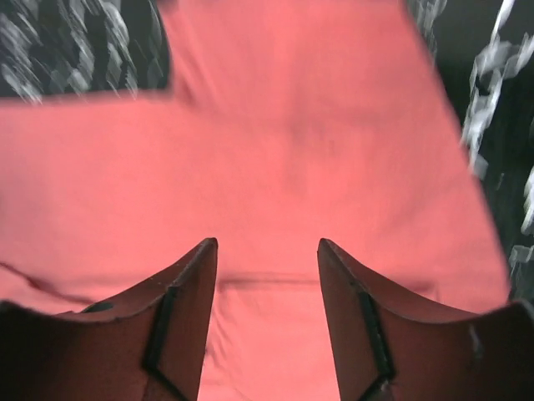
Need the left-right offset of the cloth @ (x=304, y=127) wrt the fingertips. right 3.0 centimeters
What is the remaining forward travel for the fingers to reach the cloth @ (x=304, y=127)? approx. 13.1 centimeters
